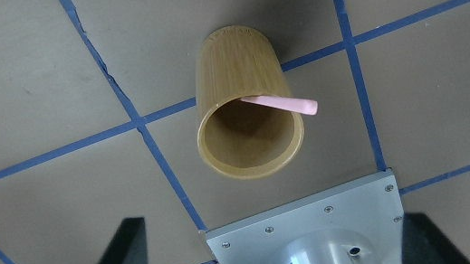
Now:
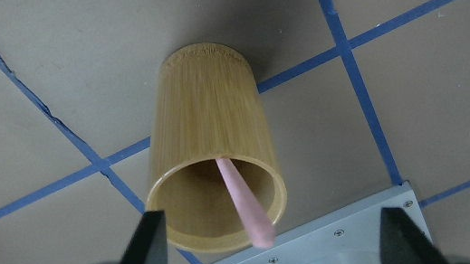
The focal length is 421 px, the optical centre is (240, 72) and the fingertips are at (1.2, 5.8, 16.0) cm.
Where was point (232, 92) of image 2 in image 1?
[265, 58]
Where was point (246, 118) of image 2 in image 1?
[277, 76]
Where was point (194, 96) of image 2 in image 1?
[236, 56]
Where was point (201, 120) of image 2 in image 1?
[244, 71]
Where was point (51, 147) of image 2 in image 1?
[101, 101]
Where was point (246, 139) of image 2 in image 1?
[279, 87]
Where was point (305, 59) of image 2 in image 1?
[317, 48]
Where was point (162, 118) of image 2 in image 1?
[210, 73]
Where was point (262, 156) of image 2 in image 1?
[290, 101]
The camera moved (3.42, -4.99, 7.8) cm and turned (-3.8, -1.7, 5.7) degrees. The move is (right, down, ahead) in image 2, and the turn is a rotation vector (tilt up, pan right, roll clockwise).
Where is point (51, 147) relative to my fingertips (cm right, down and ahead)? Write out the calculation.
Same point in image 1: (101, 101)
Lens distortion: small
Corrected for the turn = (101, 101) rotated by (3.8, 1.7, -5.7) degrees = (117, 86)
Shift in x = 117 - 51 = 66 px
Pixels from centre = 117 - 240 = -123 px
Depth = (focal length * move right - pixels from centre * move ahead) / shift = (421 * 3.42 - (-123) * 7.8) / 66 = (1439.82 - (-959.4)) / 66 = 2399.22 / 66 = 36.4 cm
Right of the camera = (x - centre x) * depth / focal length = (51 - 240) * 36.4 / 421 = -16.3 cm
Down from the camera = (y - centre y) * depth / focal length = (147 - 72) * 36.4 / 421 = 6.5 cm
From the fingertips = (right, down, depth) - fingertips = (-16.3, 6.5, 36.4) - (1.2, 5.8, 16.0) = (-17.5, 0.7, 20.4) cm
Between the fingers? no
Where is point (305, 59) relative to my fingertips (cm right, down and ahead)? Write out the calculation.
Same point in image 1: (317, 48)
Lens distortion: small
Corrected for the turn = (317, 48) rotated by (3.8, 1.7, -5.7) degrees = (326, 11)
Shift in y = 11 - 59 = -48 px
Pixels from centre = 11 - 72 = -61 px
Depth = (focal length * move down - pixels from centre * move ahead) / shift = (421 * (-4.99) - (-61) * 7.8) / (-48) = (-2100.79 - (-475.8)) / (-48) = -1624.99 / (-48) = 33.9 cm
Right of the camera = (x - centre x) * depth / focal length = (305 - 240) * 33.9 / 421 = 5.2 cm
Down from the camera = (y - centre y) * depth / focal length = (59 - 72) * 33.9 / 421 = -1.0 cm
From the fingertips = (right, down, depth) - fingertips = (5.2, -1.0, 33.9) - (1.2, 5.8, 16.0) = (4.0, -6.8, 17.9) cm
Between the fingers? no
